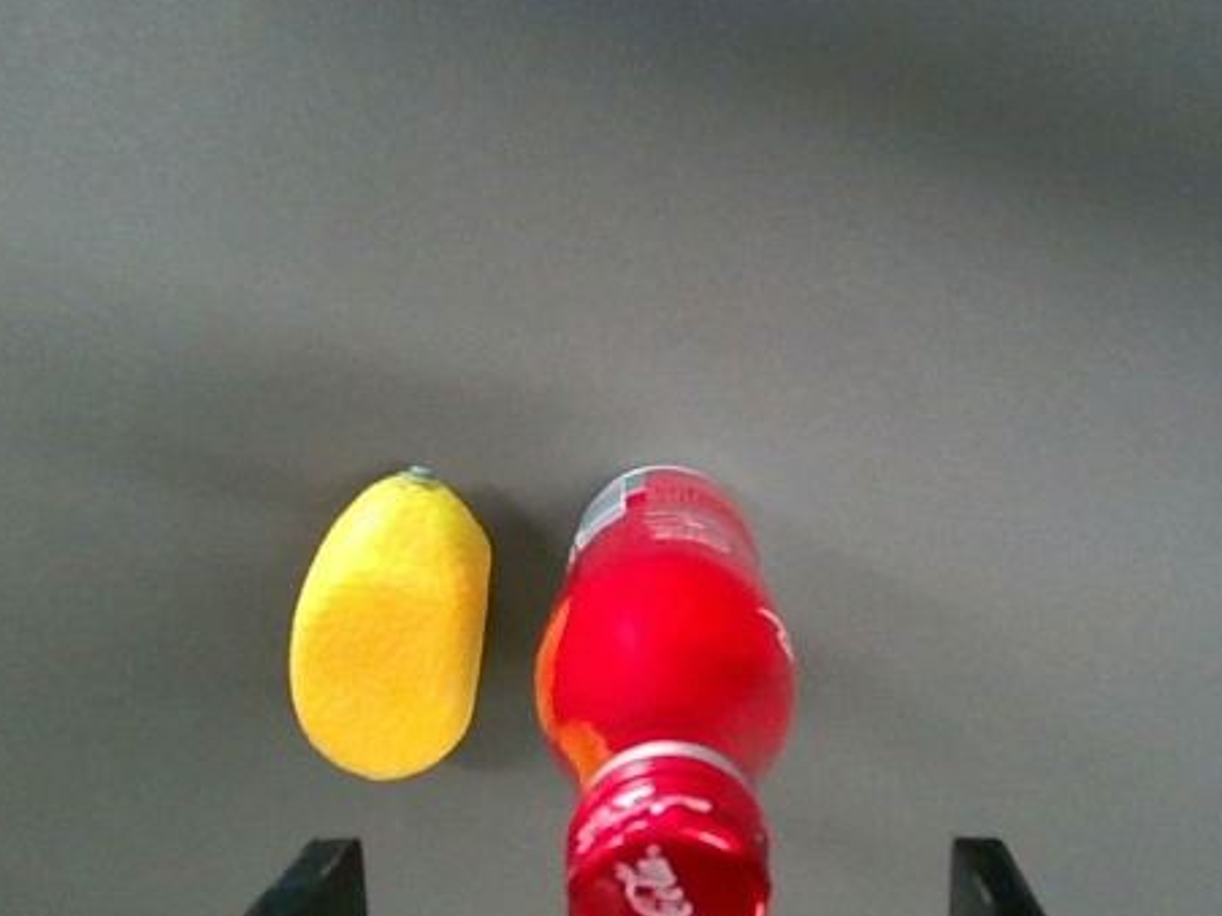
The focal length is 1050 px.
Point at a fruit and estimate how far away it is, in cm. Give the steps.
Position in the image: (394, 589)
Opposite edges: (371, 779), (405, 471)
Size in pixels = √((405 − 371)² + (779 − 471)²) = 310 px
True size ≈ 8.0 cm
Depth = focal length × true size ÷ size in pixels = 1050 × 8.0 ÷ 310 = 27.1 cm
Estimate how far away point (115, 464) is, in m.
0.283
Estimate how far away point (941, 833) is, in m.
0.327
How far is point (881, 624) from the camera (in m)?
0.311
